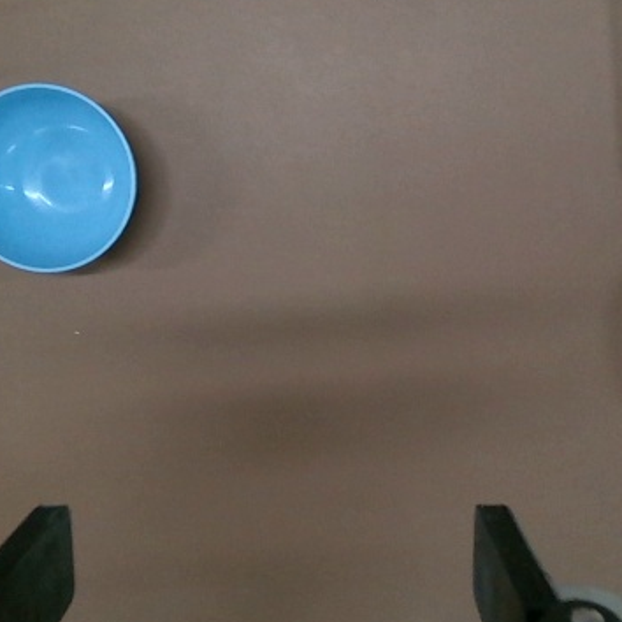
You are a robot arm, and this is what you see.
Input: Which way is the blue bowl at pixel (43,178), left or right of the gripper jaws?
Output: Left.
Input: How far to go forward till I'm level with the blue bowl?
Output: 36.8 cm.
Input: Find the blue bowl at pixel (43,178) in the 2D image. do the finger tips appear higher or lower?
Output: Lower.
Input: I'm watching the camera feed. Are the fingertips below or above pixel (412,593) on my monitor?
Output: Above.
